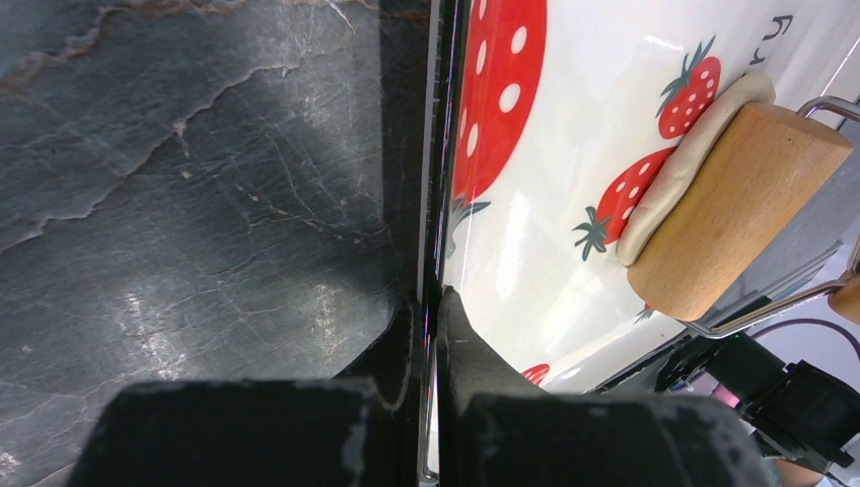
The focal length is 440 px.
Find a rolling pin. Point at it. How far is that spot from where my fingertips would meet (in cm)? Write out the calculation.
Where the fingertips would meet: pixel (431, 299), depth ≈ 14.9 cm
Rolling pin: pixel (778, 152), depth ≈ 16.6 cm
Forward = object depth − fingertip depth = 16.6 − 14.9 = 1.7 cm
Right of the fingertips ≈ 13.3 cm
Down from the fingertips ≈ -5.4 cm
Distance = √(forward² + right² + down²) = √(1.7² + 13.3² + (-5.4)²) = 14.5 cm
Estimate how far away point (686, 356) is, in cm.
45.6
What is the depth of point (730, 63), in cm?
16.7
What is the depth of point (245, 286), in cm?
11.3
